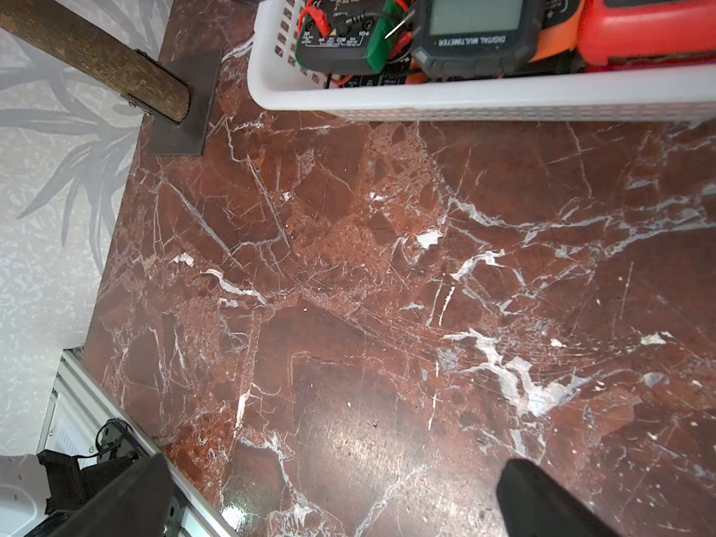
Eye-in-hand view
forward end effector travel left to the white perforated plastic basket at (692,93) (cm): 10
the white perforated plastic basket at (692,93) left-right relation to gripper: right
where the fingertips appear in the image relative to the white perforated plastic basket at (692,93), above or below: below
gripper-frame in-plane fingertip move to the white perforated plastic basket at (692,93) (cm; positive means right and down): 15, -8
